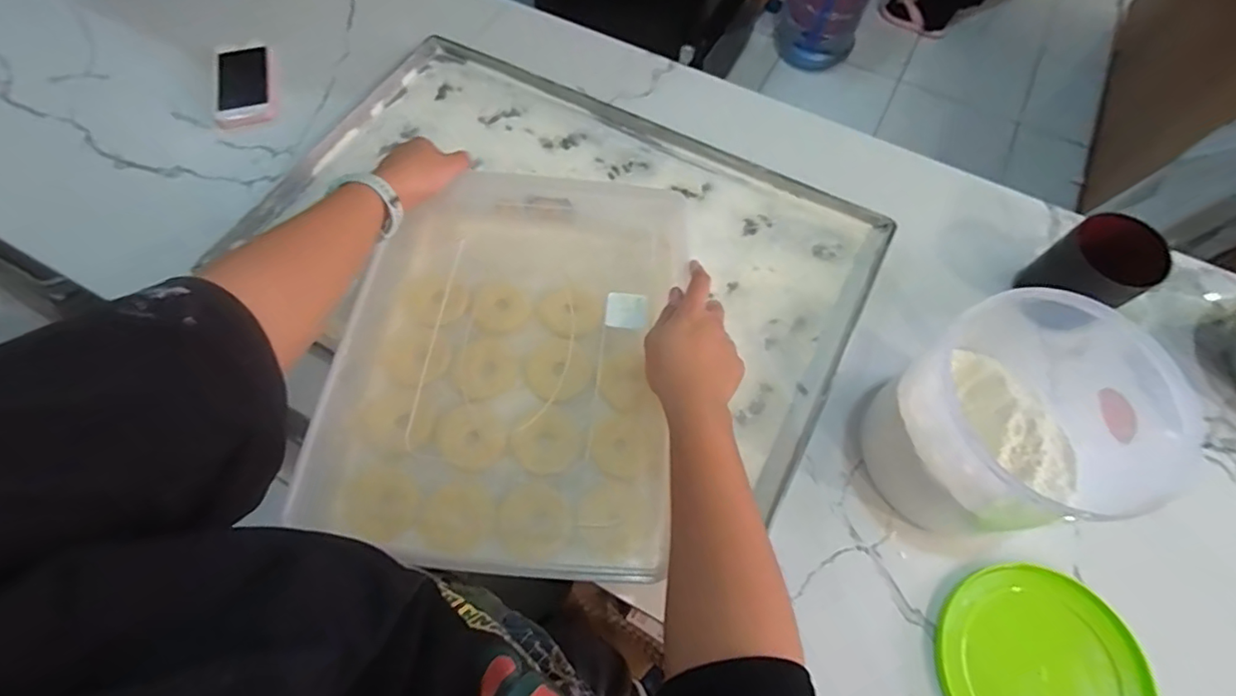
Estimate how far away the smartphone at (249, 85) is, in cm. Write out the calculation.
Opposite edges: (245, 45), (245, 125)
Physical size across the line of sight ≈ 10.0 cm
Size in the image = 125 − 45 = 80 px
Focal length ≈ 560 px
Depth = focal length × physical size / size in the image = 560 × 10.0 / 80 = 70.0 cm
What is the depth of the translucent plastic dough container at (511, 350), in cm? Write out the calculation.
Opposite edges: (485, 170), (485, 571)
Physical size across the line of sight ≈ 35.8 cm
Size in the image = 571 − 170 = 401 px
Depth = focal length × physical size / size in the image = 560 × 35.8 / 401 = 50.0 cm
